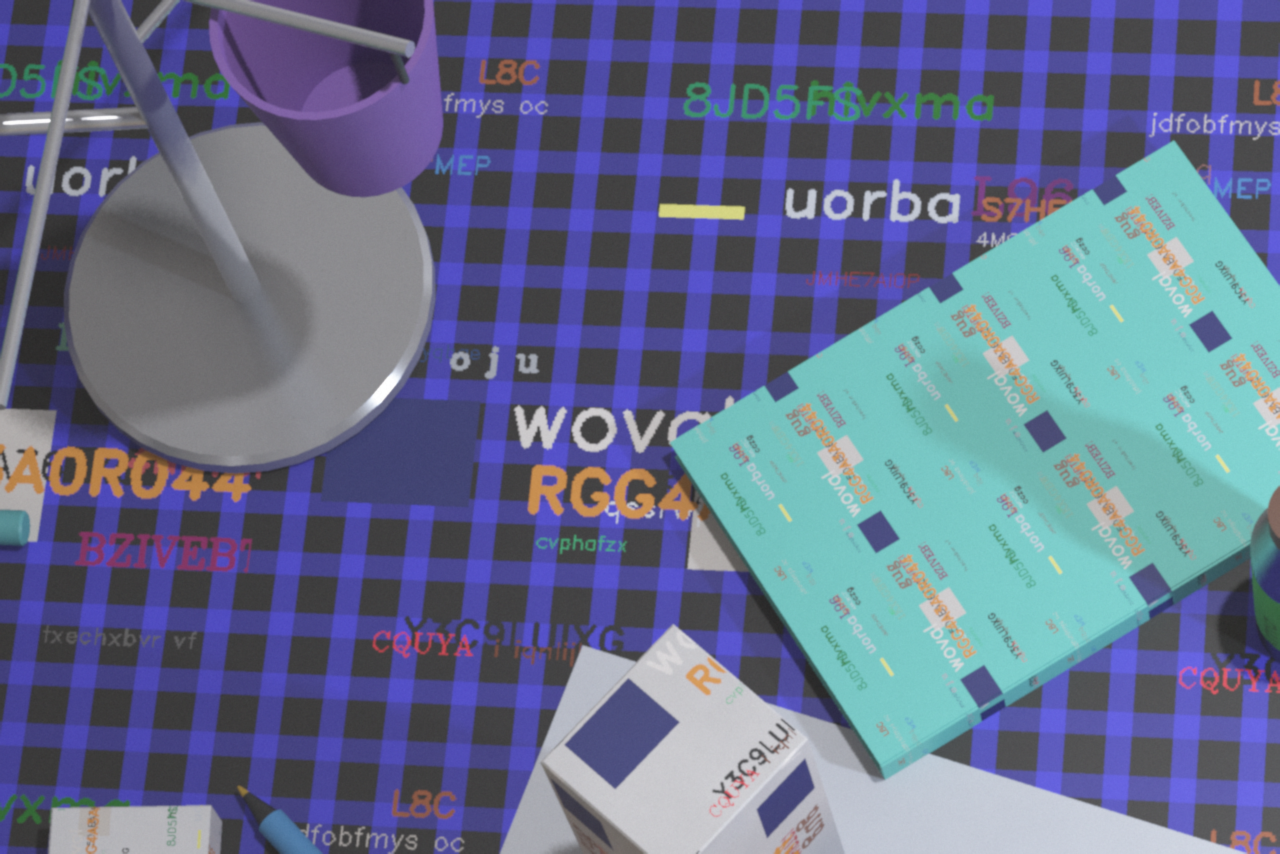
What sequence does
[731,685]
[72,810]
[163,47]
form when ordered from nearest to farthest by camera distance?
[731,685] → [72,810] → [163,47]

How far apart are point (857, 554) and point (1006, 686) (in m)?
0.08

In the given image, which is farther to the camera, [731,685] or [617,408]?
[617,408]

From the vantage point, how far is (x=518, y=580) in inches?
82.88

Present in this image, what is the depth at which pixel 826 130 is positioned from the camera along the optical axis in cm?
216.4

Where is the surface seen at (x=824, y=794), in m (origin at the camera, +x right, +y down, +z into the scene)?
(0.067, 0.133, 1.907)

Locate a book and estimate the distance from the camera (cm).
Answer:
[1011, 459], 207.9 cm

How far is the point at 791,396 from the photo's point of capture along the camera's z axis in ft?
6.90

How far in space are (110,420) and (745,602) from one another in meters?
0.28

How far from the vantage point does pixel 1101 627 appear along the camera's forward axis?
6.714 ft

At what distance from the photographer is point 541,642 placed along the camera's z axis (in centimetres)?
209.4

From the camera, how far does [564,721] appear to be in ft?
6.82

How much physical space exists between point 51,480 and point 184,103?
17.6cm

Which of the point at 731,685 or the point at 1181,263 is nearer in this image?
the point at 731,685

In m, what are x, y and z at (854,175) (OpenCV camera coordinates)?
(0.088, -0.103, 2.154)

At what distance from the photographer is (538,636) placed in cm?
209.5

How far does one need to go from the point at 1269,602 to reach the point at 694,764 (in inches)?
10.44

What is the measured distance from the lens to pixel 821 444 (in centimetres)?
209.2
